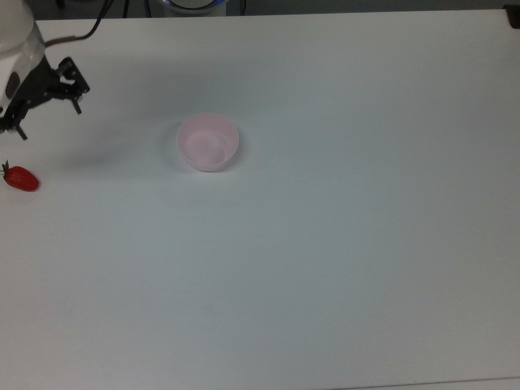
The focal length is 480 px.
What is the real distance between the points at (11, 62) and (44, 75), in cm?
7.6
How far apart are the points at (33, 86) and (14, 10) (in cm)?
12.8
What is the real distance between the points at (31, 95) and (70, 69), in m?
0.074
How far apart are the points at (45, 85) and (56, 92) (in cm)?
4.8
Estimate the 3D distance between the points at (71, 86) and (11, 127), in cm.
10.8
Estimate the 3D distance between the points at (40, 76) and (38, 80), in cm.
0.7
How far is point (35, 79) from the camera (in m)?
0.640
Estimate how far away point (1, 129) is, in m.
0.713
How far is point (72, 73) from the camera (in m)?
0.704
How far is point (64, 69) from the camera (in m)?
0.702
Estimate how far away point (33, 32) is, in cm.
58.6
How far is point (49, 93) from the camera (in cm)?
69.9
